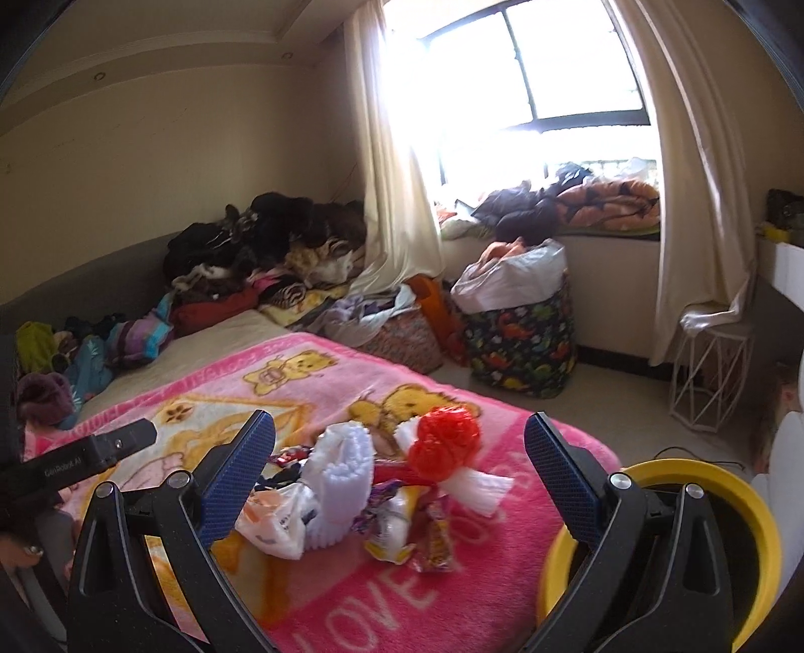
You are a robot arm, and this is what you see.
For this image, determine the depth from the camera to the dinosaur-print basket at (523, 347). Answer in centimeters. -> ~116 cm
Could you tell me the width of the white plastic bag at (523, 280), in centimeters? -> ~19 cm
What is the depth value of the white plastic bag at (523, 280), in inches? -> ~42 in
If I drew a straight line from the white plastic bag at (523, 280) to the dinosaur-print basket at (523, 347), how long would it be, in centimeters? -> ~27 cm
